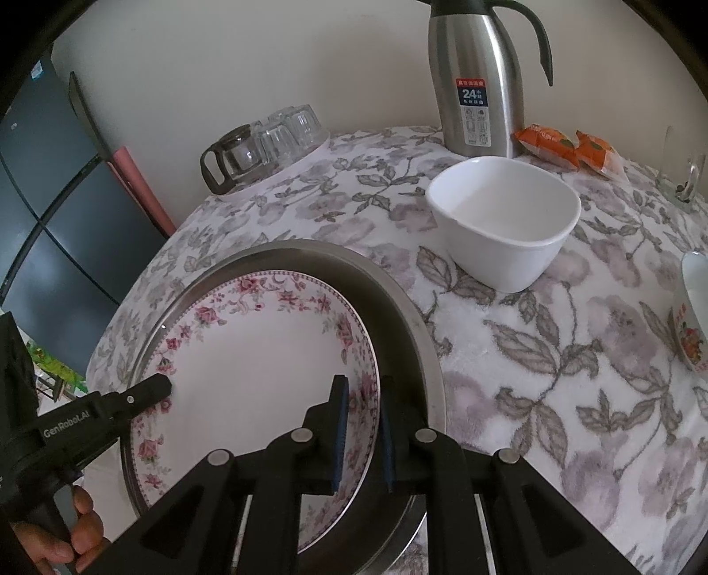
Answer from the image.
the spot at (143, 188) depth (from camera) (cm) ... 96.3
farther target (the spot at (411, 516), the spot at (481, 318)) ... spot at (481, 318)
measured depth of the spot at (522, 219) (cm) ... 20.6
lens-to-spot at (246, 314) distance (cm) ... 19.3
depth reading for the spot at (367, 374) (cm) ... 12.7
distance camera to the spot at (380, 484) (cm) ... 9.5
